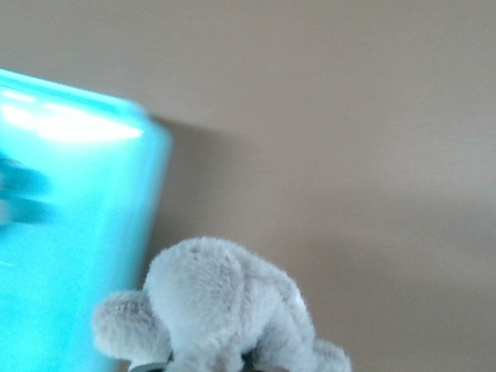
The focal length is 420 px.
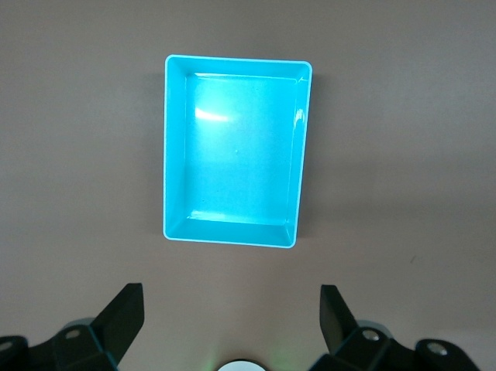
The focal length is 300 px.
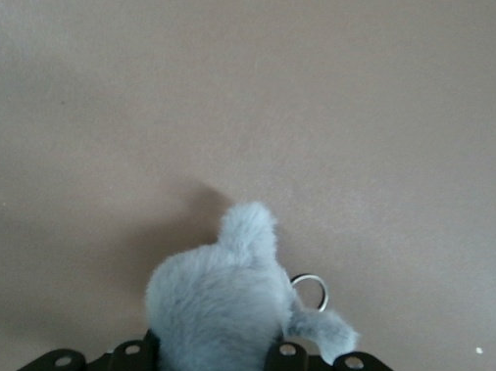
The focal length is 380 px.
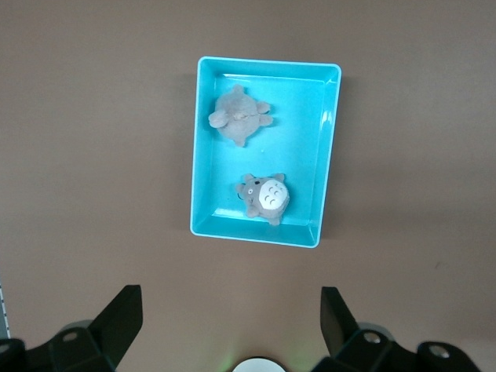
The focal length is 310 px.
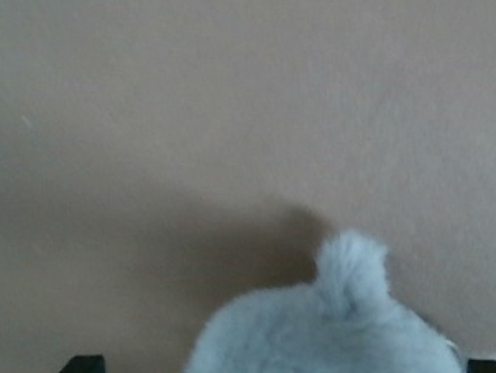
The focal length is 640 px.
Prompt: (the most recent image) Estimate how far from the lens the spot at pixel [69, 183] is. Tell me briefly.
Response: About 0.212 m.

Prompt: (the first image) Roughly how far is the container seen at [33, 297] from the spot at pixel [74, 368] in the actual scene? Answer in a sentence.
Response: I get 0.072 m.

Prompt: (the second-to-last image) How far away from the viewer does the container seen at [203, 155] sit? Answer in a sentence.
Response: It's 0.596 m away.

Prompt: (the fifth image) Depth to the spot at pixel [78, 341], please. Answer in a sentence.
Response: I'd say 0.220 m.

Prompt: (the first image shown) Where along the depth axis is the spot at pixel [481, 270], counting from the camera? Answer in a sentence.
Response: It's roughly 0.339 m from the lens.

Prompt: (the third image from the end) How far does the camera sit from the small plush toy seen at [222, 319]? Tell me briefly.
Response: Roughly 0.122 m.

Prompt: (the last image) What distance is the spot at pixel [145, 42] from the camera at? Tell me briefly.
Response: Estimated at 0.207 m.

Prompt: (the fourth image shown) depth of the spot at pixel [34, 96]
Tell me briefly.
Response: Maybe 0.665 m.

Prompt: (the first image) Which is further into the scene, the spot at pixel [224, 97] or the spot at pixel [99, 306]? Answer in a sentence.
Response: I think the spot at pixel [224, 97].

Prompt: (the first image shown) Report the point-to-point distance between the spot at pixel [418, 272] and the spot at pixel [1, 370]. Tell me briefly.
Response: Roughly 0.373 m in a straight line.

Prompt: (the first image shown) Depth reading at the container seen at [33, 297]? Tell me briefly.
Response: Somewhere near 0.359 m.

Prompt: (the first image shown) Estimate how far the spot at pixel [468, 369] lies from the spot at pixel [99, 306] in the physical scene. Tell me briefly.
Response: About 0.316 m.

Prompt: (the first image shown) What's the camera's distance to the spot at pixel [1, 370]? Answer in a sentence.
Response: Its depth is about 0.364 m.

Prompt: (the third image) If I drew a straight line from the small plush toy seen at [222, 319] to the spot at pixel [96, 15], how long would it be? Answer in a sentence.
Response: They're about 0.129 m apart.

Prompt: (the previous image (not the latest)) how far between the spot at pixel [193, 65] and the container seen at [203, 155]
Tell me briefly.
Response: roughly 0.187 m

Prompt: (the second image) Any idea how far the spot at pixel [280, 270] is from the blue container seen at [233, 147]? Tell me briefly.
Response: Around 0.289 m.

